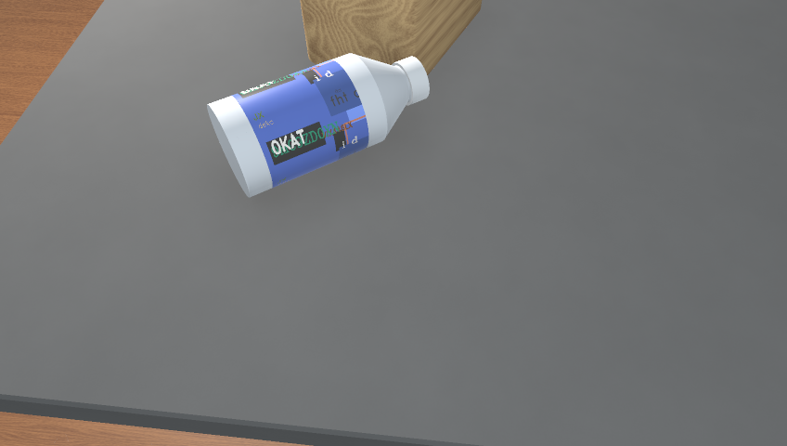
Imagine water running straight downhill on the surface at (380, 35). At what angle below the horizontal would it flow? approx. 90°
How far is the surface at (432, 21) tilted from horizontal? approx. 90°
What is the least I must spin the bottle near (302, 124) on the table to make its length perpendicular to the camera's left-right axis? approx. 59°
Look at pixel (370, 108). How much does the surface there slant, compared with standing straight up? approx. 32°
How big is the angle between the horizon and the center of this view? approx. 54°
